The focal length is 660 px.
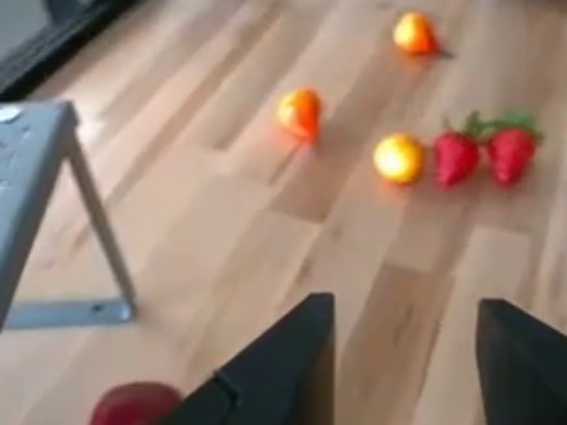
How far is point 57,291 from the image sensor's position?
39.1 centimetres

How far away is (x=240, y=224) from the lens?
16.51 inches

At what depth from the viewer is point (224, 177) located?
45.2 centimetres

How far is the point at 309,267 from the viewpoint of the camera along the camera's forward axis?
388mm

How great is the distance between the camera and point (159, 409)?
0.930 ft

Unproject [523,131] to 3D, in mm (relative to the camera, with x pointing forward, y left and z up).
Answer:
(418, -157, 53)

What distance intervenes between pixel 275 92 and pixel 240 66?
0.167 feet

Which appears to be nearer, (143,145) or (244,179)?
(244,179)

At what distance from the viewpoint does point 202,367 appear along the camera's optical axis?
13.55 inches

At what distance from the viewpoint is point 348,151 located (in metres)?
0.464

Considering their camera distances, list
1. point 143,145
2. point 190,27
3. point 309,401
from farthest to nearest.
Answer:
point 190,27
point 143,145
point 309,401

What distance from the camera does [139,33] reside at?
609mm

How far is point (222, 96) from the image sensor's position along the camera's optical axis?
525mm

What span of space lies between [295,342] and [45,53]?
0.538m

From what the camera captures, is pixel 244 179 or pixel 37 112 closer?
pixel 37 112

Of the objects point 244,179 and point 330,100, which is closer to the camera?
point 244,179

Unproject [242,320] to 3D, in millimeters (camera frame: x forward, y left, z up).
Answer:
(364, 21, -59)

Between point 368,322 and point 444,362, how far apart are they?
46 mm

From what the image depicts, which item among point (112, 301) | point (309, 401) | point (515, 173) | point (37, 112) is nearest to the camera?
point (309, 401)

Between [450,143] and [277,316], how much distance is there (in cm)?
16.0

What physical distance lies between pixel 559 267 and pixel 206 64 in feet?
1.099

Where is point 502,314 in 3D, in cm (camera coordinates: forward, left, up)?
(9.5, -3.3, -1.5)

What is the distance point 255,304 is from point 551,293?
0.547 feet
